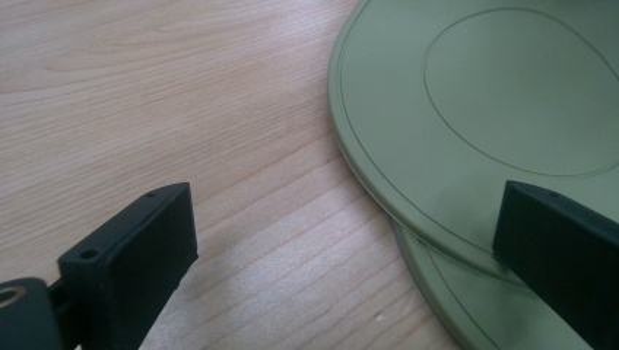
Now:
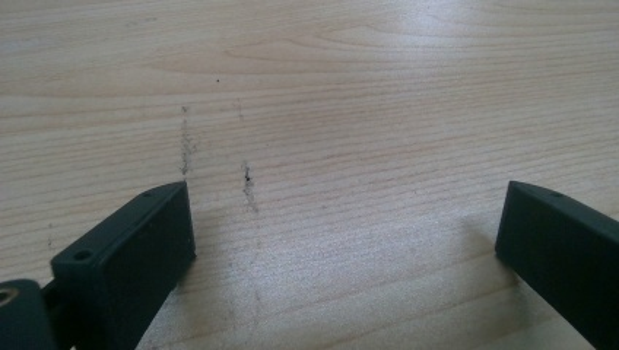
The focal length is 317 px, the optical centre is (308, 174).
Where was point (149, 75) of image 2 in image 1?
out of view
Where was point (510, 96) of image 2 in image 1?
[102, 133]
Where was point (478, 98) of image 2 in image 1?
[69, 142]
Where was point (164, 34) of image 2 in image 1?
out of view
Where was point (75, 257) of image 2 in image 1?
on the gripper
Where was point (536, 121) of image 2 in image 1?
[120, 151]
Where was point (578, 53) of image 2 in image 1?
[178, 76]
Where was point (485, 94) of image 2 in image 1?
[77, 136]
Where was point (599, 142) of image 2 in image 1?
[172, 157]
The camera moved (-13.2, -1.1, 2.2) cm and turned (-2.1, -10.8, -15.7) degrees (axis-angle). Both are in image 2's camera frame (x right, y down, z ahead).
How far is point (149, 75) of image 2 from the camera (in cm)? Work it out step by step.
Same point in image 1: out of view, so can't triangulate
Depth by eye ≈ 12.9 cm
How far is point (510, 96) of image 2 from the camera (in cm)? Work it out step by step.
Same point in image 1: (102, 133)
Lens distortion: small
With the camera's turn undone = (102, 133) rotated by (2.1, 10.8, 15.7) degrees = (195, 83)
Shift in x = 195 − 510 = -315 px
Pixels from centre = 195 − 308 = -113 px
Depth = (focal length × move right − pixels from centre × move ahead) ÷ shift = (317 × (-13.2) − (-113) × 2.2) ÷ (-315) = (-4184.4 − (-248.6)) ÷ (-315) = -3935.8 ÷ (-315) = 12.5 cm
